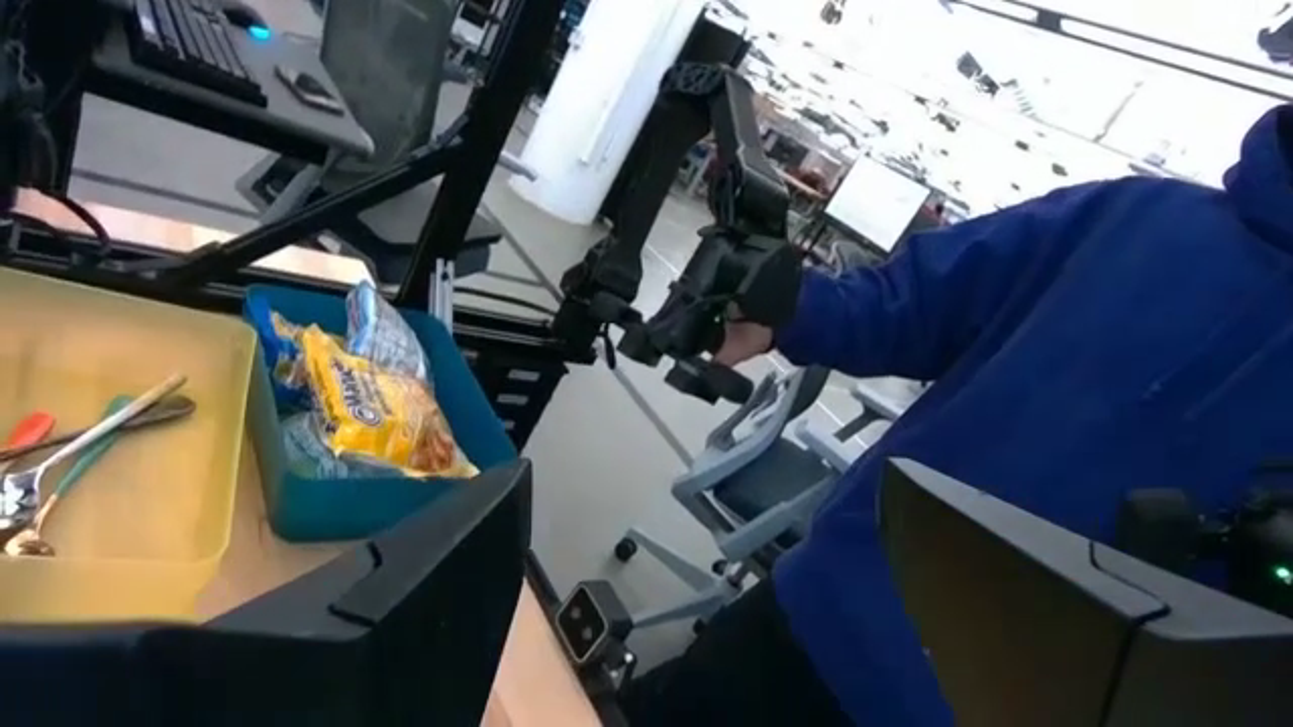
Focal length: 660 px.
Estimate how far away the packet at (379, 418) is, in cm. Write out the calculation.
Real size ≈ 12.7 cm
Opposite edges: (309, 384), (469, 462)
Size in pixels = √((469 − 309)² + (462 − 384)²) = 178 px
Distance = focal length × real size ÷ size in pixels = 660 × 12.7 ÷ 178 = 47.1 cm
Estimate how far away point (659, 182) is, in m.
0.791
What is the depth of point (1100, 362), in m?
0.540
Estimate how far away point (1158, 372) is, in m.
0.510
